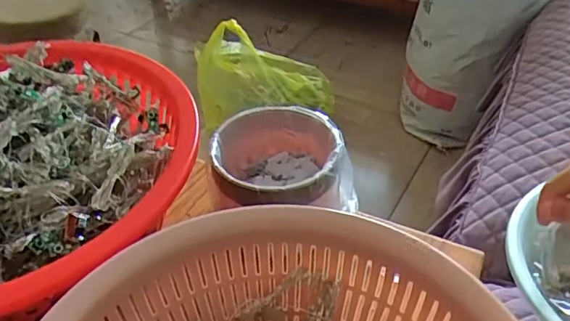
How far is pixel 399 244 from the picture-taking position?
344 millimetres

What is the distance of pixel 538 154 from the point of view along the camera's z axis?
725 mm

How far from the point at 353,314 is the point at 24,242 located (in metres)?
0.24

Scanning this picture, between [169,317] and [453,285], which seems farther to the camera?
[169,317]

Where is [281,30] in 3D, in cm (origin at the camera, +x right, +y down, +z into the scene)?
(-1.1, -45.2, 185.7)

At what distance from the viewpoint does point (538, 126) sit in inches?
30.54

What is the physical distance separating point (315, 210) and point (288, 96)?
917mm

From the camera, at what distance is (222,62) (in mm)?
1295

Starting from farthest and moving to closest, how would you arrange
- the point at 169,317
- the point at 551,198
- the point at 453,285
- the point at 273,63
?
the point at 273,63 > the point at 551,198 > the point at 169,317 > the point at 453,285

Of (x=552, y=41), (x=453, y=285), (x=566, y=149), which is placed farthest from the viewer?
(x=552, y=41)

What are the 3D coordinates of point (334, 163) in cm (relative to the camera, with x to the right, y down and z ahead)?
(4.2, 0.3, 45.4)

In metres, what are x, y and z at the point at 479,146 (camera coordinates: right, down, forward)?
(0.294, -0.021, 0.803)

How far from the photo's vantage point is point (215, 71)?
1.30 m

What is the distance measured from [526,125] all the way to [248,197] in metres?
0.53

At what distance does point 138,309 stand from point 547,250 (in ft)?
1.32

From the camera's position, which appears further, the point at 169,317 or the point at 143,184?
the point at 143,184

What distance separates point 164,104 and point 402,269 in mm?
273

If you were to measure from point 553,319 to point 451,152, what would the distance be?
1023 millimetres

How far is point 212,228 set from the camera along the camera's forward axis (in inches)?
14.13

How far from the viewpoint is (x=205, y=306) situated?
0.38 meters

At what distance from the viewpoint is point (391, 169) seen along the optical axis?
148.4cm

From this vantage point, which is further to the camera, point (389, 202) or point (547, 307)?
point (389, 202)

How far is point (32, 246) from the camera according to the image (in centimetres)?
37.3
